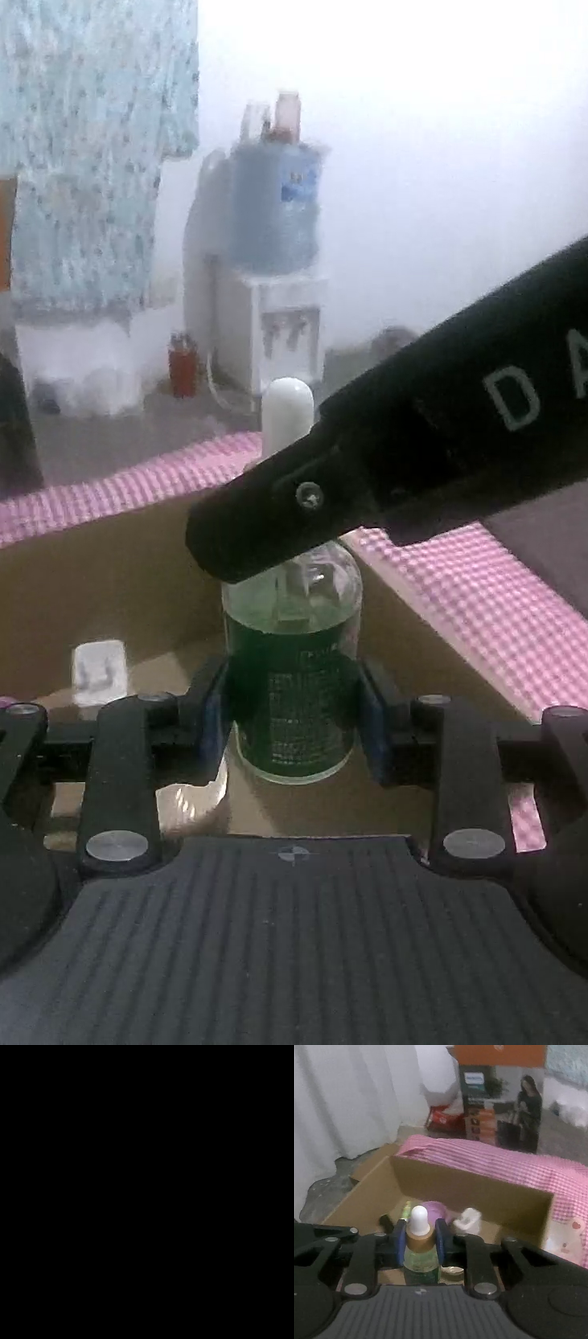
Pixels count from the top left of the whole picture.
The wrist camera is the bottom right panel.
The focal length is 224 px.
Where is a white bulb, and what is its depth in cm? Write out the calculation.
Location: (420, 1217)
Edge pixels: (408, 1222), (428, 1219)
Size in pixels = sqrt((428 - 408)^2 + (1222 - 1219)^2) = 20 px
Physical size ≈ 1.1 cm
Distance from the camera = focal length * physical size / size in pixels = 224 * 1.1 / 20 = 12.3 cm
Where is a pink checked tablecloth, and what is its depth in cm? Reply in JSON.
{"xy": [572, 1177], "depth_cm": 40.8}
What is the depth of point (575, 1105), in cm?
127.4
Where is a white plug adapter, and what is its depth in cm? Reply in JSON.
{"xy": [467, 1220], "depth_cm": 34.4}
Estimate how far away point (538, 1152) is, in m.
1.146
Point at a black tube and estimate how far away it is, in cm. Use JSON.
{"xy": [386, 1223], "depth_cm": 41.2}
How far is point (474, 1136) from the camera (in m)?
1.251
